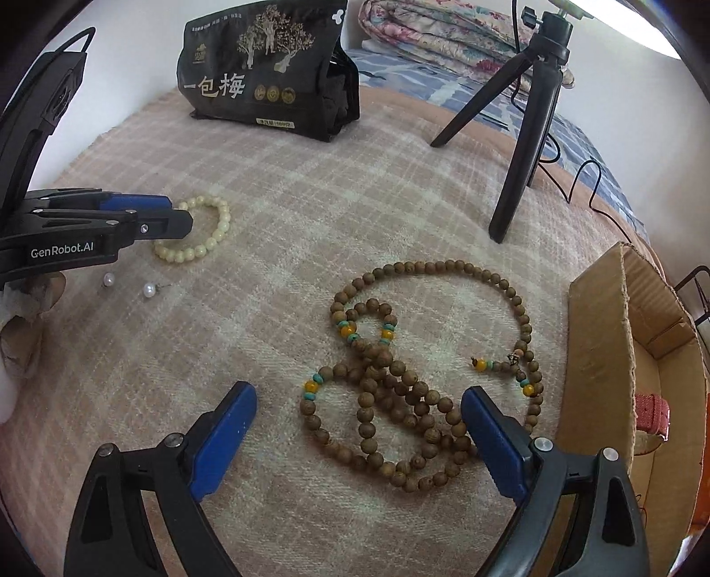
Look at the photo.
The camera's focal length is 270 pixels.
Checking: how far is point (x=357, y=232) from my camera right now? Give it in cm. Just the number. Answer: 16.2
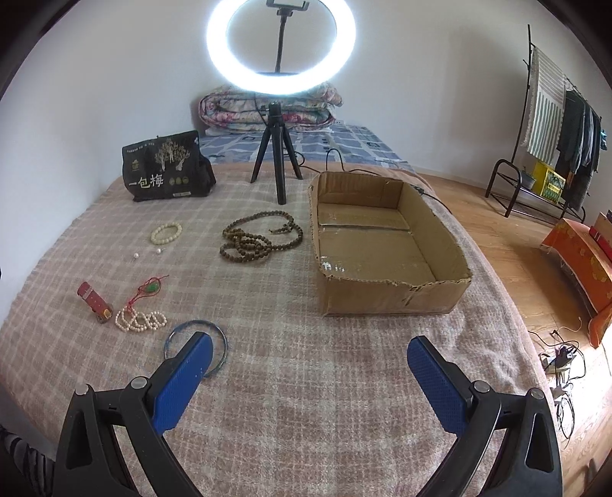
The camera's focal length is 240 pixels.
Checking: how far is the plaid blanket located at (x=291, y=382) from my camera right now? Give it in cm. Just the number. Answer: 19.0
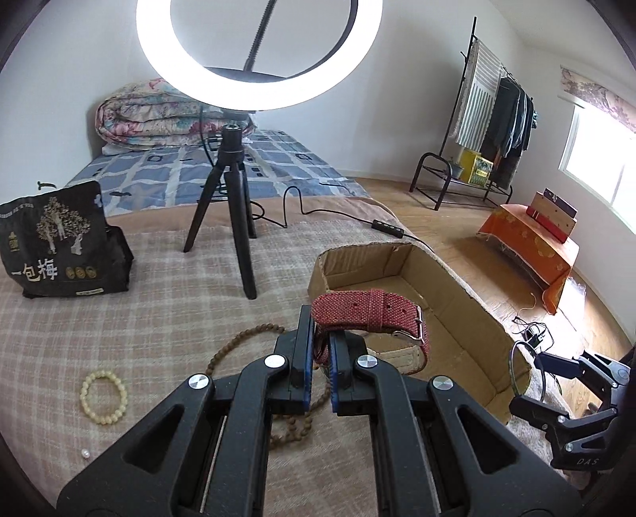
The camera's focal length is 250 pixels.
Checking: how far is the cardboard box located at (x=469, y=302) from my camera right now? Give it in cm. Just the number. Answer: 26.6
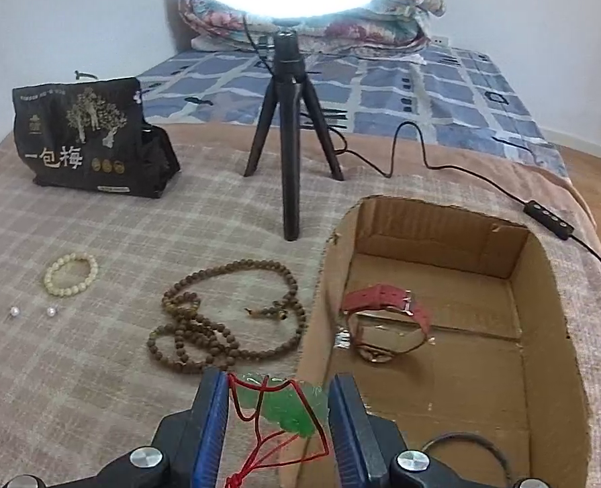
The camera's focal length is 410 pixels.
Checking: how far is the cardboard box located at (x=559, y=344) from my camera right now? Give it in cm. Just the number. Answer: 24.2
